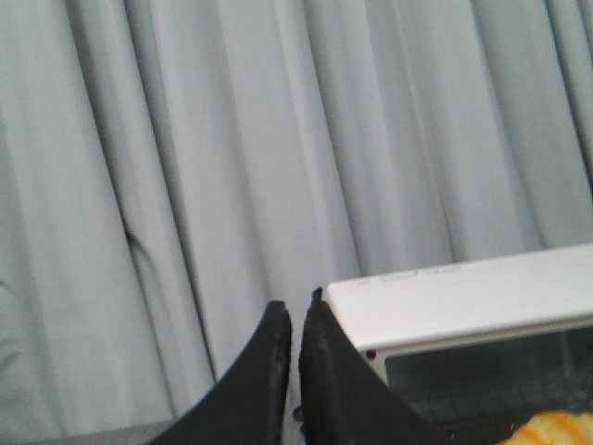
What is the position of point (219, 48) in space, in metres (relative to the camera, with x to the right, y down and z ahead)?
(-0.120, -0.236, 0.703)

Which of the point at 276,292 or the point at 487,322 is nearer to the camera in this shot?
the point at 487,322

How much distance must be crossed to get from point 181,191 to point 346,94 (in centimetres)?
29.6

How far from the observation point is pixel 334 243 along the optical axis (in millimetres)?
694

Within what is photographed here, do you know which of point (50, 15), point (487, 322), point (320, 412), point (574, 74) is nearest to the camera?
point (320, 412)

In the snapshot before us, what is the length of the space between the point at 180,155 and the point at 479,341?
48.1 centimetres

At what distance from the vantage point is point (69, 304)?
27.46 inches

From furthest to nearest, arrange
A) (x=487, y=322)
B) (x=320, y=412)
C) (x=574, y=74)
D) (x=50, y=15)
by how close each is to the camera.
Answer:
(x=574, y=74) → (x=50, y=15) → (x=487, y=322) → (x=320, y=412)

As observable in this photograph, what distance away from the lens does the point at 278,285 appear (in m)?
0.710

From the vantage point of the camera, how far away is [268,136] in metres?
0.699

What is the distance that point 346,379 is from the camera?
0.073 meters

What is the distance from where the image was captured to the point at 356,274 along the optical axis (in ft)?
2.318

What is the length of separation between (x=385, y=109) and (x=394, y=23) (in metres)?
0.147

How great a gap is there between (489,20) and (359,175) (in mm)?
319

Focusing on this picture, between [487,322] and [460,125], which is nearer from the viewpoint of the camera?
[487,322]

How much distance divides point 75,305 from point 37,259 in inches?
3.54

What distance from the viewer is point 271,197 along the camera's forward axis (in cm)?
70.2

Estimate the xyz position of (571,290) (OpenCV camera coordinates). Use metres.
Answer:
(0.242, 0.078, 0.404)

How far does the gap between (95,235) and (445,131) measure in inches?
21.89

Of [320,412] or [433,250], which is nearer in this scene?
[320,412]

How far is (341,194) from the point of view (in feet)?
2.323

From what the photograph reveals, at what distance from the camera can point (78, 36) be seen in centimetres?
68.8

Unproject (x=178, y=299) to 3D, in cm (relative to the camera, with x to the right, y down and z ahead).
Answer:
(-17.7, 14.6, 68.0)
